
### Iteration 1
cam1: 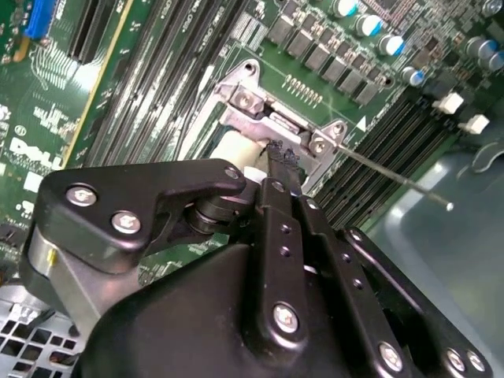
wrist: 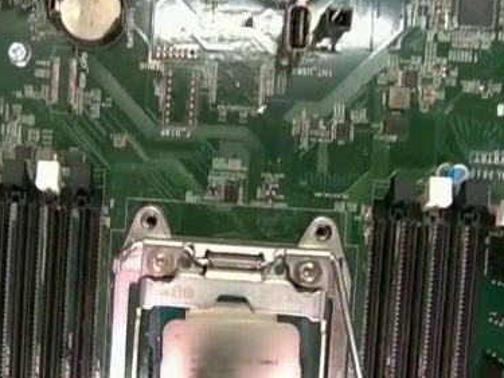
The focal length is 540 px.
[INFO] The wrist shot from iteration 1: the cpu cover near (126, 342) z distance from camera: 0.167 m

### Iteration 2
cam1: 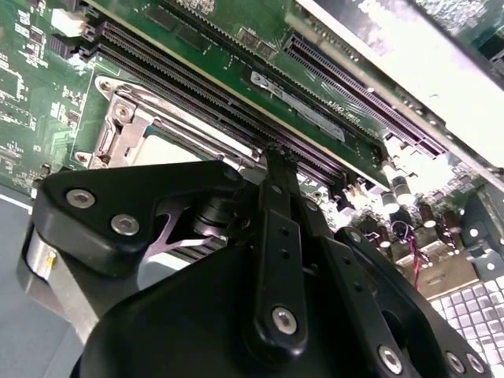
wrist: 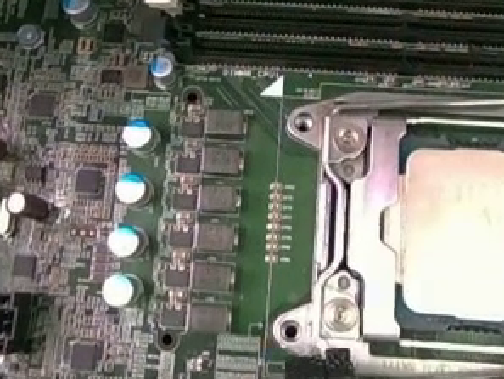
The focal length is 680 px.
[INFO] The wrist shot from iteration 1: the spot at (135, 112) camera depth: 0.172 m
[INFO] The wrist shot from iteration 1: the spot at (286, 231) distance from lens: 0.175 m
